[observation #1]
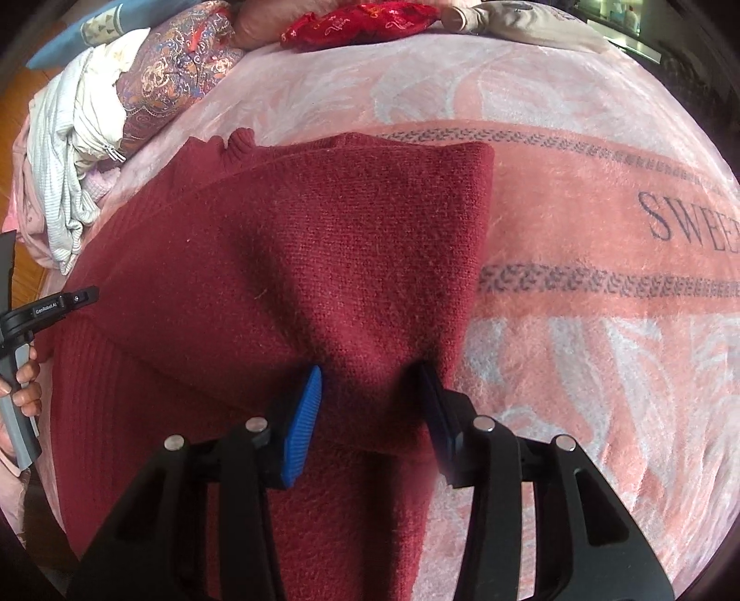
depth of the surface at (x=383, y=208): 128 mm
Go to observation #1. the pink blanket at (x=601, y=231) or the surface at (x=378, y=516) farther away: The pink blanket at (x=601, y=231)
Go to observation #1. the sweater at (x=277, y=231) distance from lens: 136 mm
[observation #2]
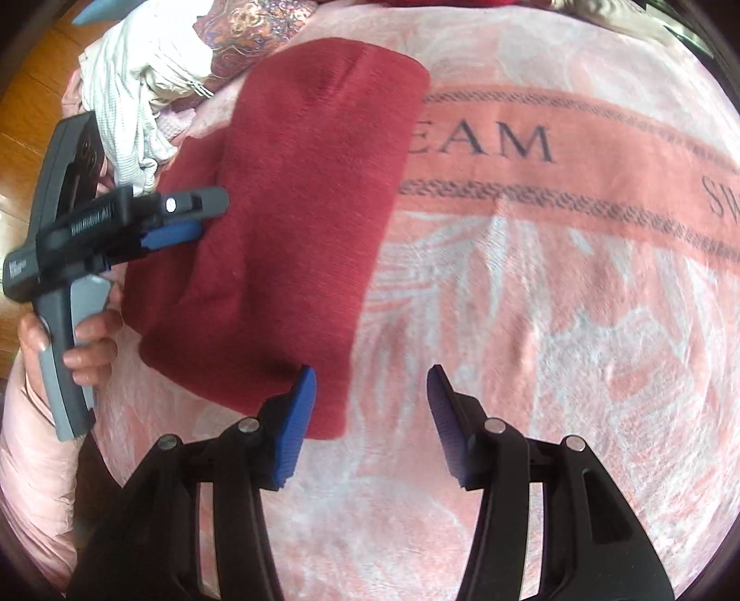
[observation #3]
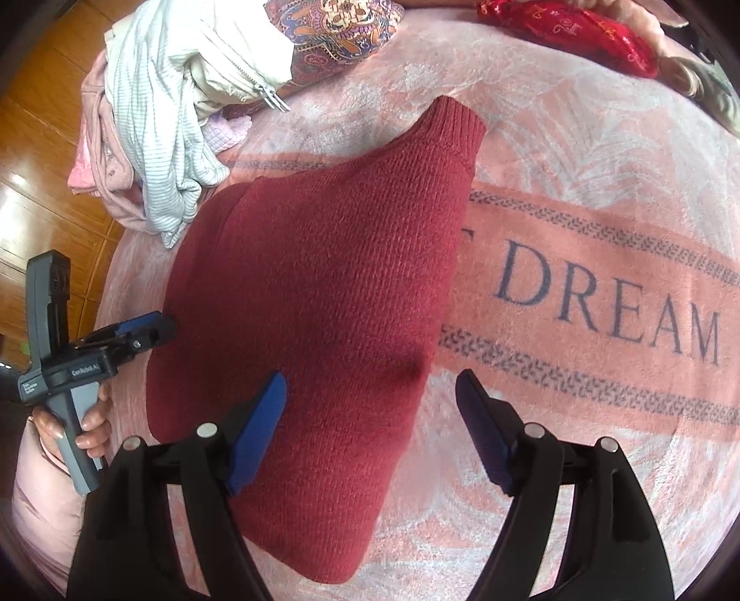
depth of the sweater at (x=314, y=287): 145 mm
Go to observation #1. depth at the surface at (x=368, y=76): 231 mm
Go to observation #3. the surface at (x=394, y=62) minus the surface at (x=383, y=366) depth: 143 mm
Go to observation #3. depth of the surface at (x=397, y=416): 131 mm
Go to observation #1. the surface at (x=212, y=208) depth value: 164 mm
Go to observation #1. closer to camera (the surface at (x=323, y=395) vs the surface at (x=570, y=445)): The surface at (x=570, y=445)
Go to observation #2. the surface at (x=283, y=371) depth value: 148 mm
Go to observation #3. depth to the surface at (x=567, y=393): 129 mm
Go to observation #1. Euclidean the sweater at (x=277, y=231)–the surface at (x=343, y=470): 117 mm
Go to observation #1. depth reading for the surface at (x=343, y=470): 102 mm
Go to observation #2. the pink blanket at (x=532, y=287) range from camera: 142 mm
